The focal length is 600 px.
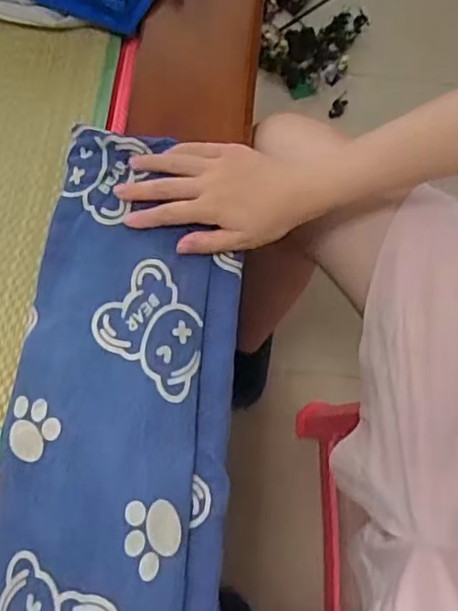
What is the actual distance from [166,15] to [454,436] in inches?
19.35

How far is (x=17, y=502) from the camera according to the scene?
438 mm

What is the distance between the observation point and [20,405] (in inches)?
18.00

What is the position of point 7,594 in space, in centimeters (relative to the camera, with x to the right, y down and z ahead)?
(-15.7, 20.4, 42.0)

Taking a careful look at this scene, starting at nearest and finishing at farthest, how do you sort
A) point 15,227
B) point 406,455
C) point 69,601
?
point 69,601, point 406,455, point 15,227

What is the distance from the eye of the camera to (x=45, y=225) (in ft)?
1.776

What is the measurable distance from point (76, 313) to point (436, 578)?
1.073 feet

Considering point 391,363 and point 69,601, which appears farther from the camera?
point 391,363

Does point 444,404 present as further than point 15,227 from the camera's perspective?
No

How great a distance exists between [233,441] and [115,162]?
0.531 m

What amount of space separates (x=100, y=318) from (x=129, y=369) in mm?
50

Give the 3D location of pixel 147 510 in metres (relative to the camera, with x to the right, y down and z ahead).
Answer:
(-0.059, 0.145, 0.425)

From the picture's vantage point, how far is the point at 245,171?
1.614 feet

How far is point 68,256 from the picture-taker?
50.1cm

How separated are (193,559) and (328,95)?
92.7 cm

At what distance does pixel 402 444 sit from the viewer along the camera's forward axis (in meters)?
0.461

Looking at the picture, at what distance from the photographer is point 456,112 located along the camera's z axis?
416 millimetres

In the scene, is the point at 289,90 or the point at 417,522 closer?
the point at 417,522

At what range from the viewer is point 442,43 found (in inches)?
49.38

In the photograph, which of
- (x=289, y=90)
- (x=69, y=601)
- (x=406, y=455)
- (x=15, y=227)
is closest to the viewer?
(x=69, y=601)

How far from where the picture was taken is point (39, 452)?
0.443 metres

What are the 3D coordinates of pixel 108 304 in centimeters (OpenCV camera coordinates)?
(-9.9, -0.2, 48.0)

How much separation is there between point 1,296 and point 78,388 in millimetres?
131
